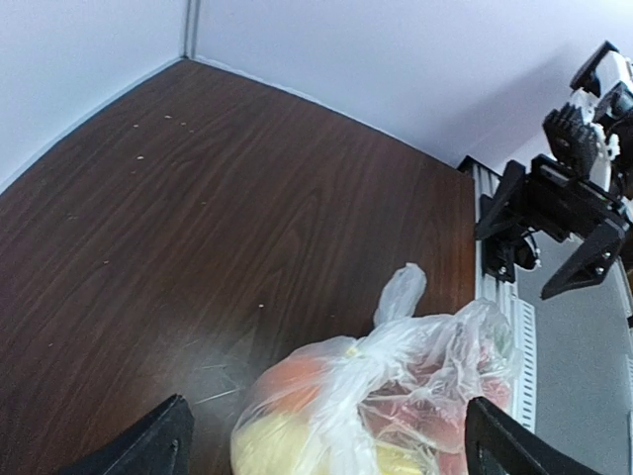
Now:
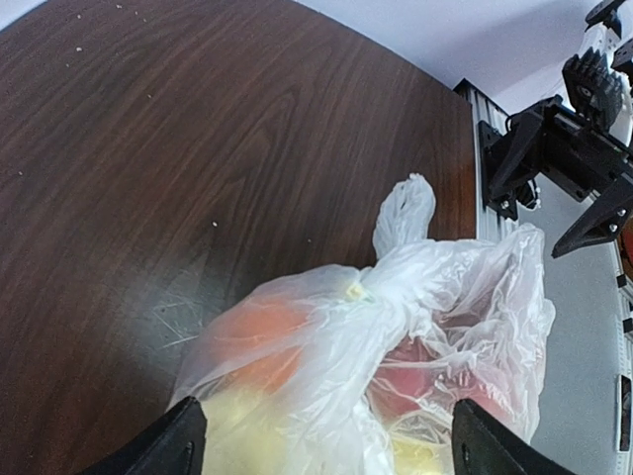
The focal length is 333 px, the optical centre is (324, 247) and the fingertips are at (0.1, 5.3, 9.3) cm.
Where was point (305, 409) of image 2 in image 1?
[317, 415]
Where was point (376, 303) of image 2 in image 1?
[365, 359]
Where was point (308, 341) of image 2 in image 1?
[322, 382]
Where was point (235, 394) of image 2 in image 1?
[282, 410]
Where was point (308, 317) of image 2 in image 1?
[322, 367]
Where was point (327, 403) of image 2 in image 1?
[331, 413]
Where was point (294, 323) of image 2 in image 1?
[314, 370]
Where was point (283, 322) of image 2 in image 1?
[307, 370]
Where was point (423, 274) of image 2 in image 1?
[396, 340]
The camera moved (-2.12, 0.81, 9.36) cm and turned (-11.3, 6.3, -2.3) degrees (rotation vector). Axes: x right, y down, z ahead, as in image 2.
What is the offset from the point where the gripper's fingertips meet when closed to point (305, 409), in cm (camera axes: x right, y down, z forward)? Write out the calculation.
Same point in image 1: (317, 415)
Lens distortion: too large to triangulate
Estimated depth ≈ 10.7 cm
Right of the camera ≈ -0.7 cm
Down from the camera ≈ 5.6 cm
From the fingertips = (right, down, depth) - fingertips = (-0.7, 5.6, 10.7) - (0.1, 5.3, 9.3) = (-0.8, 0.3, 1.4) cm
Is that point where the fingertips would close? maybe
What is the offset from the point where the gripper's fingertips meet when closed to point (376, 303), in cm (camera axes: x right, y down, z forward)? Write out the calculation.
Same point in image 1: (365, 359)
Lens distortion: small
Corrected for the turn = (365, 359) rotated by (11.3, -6.3, 2.3) degrees = (324, 290)
Parallax in x = 324 - 376 = -52 px
Pixels from centre = 324 - 324 = 0 px
Depth = (focal length · move right - pixels from centre · move ahead) / parallax = (333 · (-2.12) - 0 · 9.36) / (-52) = (-705.96 - 0) / (-52) = -705.96 / (-52) = 13.6 cm
Right of the camera = (x - centre x) · depth / focal length = (376 - 324) · 13.6 / 333 = 2.1 cm
Down from the camera = (y - centre y) · depth / focal length = (303 - 247) · 13.6 / 333 = 2.3 cm
From the fingertips = (right, down, depth) - fingertips = (2.1, 2.3, 13.6) - (0.1, 5.3, 9.3) = (2.0, -3.0, 4.3) cm
Is that point where the fingertips would close? no
